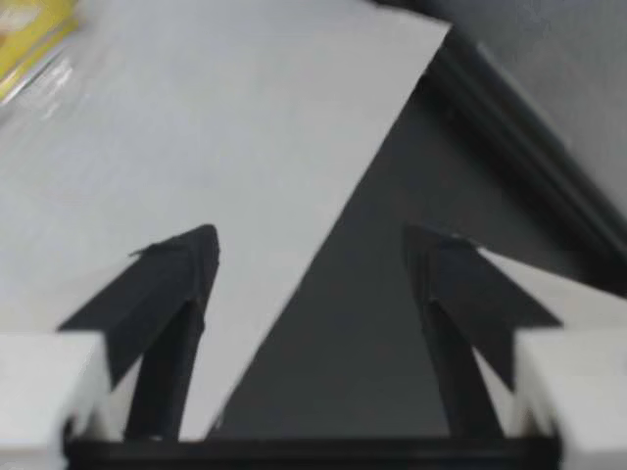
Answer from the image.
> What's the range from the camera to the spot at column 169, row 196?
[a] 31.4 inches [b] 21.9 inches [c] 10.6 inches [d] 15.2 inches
c
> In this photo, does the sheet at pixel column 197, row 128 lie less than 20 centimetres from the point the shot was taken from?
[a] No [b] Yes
a
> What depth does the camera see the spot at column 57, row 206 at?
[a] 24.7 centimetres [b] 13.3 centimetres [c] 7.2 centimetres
a
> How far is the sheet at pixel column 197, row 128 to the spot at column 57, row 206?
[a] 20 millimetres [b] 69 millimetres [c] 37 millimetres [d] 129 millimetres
b
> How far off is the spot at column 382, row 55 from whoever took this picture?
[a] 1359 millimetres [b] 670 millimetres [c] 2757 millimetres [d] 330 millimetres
d
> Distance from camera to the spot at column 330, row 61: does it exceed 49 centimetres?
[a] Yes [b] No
b
